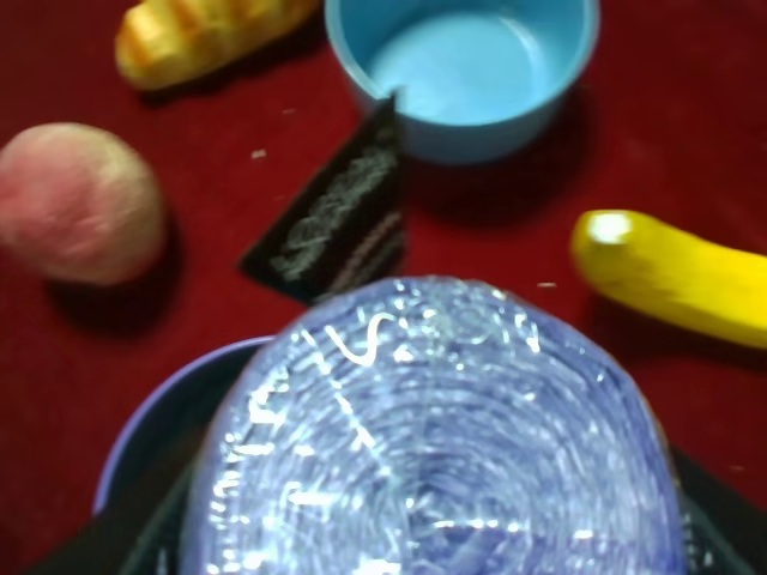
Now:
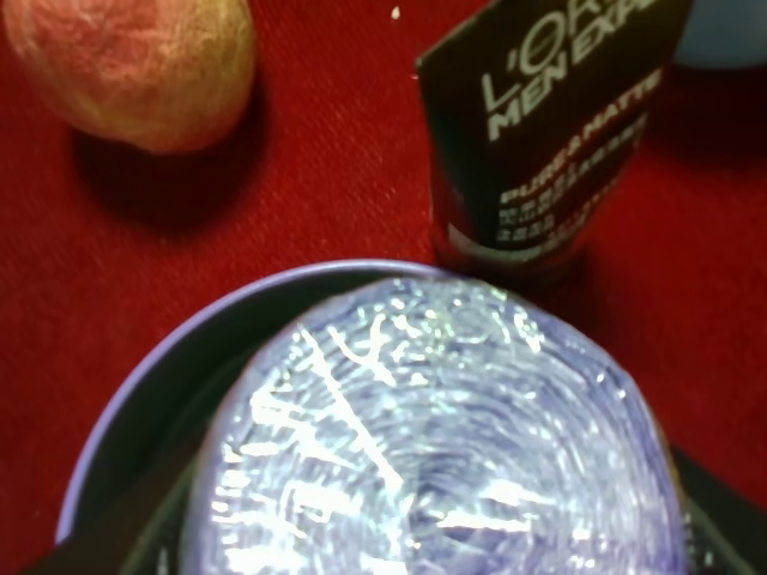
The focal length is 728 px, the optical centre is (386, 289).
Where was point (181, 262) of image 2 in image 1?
[137, 355]
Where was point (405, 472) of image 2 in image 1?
moved
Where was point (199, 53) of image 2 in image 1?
[125, 223]
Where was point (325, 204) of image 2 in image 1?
[230, 297]
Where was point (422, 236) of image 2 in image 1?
[299, 307]
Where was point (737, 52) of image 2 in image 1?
[482, 151]
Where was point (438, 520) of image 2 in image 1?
moved
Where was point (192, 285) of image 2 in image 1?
[147, 369]
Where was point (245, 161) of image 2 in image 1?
[170, 276]
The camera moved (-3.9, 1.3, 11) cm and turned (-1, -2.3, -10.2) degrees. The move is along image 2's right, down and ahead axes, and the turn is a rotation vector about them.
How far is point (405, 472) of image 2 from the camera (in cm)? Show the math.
In image 1: it moved, so can't triangulate
Depth ≈ 8.4 cm
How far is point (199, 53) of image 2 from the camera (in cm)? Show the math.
In image 1: (125, 223)
Lens distortion: small
Corrected for the turn = (125, 223) rotated by (1, 2.3, 10.2) degrees = (174, 169)
Parallax in y = 169 − 53 = 116 px
Pixels from centre = 169 − 289 = -120 px
Depth = (focal length × move down − pixels from centre × move ahead) / parallax = (728 × 1.3 − (-120) × 11) / 116 = (946.4 − (-1320)) / 116 = 2266.4 / 116 = 19.5 cm
